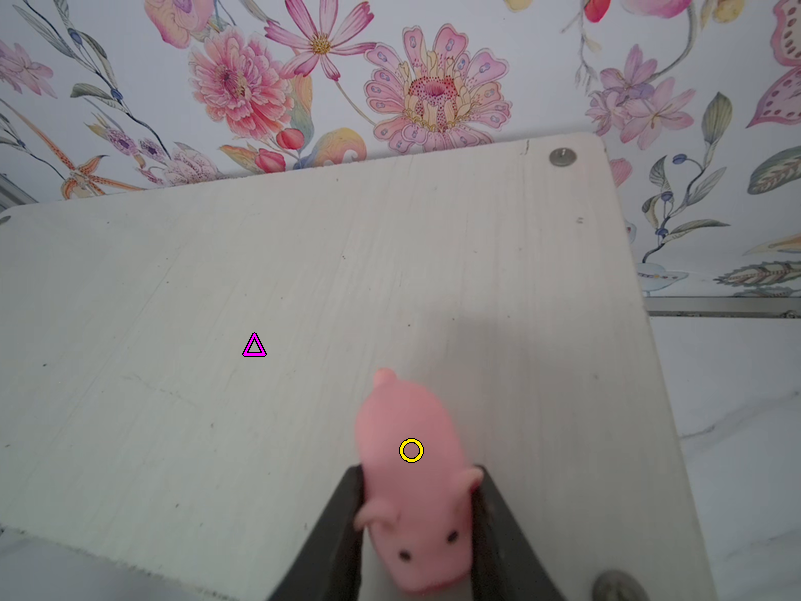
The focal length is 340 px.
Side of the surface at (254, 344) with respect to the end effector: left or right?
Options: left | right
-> left
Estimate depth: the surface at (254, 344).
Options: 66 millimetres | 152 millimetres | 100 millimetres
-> 152 millimetres
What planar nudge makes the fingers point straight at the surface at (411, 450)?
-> left by 1 millimetre; up by 16 millimetres
